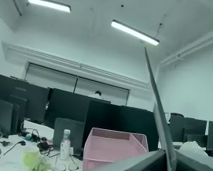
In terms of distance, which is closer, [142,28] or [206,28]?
[206,28]

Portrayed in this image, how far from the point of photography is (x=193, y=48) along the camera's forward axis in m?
2.243

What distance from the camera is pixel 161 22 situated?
2.600 metres

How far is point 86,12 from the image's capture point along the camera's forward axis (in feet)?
10.543

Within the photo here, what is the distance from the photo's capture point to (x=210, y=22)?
1782mm

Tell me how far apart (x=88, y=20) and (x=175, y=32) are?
2.501 meters

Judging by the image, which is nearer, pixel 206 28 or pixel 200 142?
pixel 200 142

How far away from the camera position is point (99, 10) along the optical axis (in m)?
3.030

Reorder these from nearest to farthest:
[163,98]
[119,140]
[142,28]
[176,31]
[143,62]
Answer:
[119,140] < [176,31] < [142,28] < [163,98] < [143,62]

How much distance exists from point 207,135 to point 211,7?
2.398m

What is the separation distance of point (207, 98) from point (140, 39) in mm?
2262

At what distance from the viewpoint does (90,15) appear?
3.286 metres

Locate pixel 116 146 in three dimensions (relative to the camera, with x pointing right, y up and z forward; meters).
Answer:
(0.033, -0.343, 0.655)

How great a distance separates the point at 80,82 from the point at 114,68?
1.160 metres

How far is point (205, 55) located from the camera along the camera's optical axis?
2.102 meters

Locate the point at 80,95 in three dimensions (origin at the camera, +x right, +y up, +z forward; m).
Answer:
(-0.236, -0.090, 1.160)

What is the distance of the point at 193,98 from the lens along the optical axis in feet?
7.255

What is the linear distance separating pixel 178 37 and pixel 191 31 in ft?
1.465

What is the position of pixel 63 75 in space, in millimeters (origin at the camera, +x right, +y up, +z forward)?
(-1356, 316, 4023)

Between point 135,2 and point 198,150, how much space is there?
2.975m

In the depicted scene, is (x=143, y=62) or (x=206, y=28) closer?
(x=206, y=28)

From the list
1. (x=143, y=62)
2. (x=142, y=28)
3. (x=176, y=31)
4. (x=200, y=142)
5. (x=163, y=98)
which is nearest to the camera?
(x=200, y=142)

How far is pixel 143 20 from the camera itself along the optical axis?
2.807 m
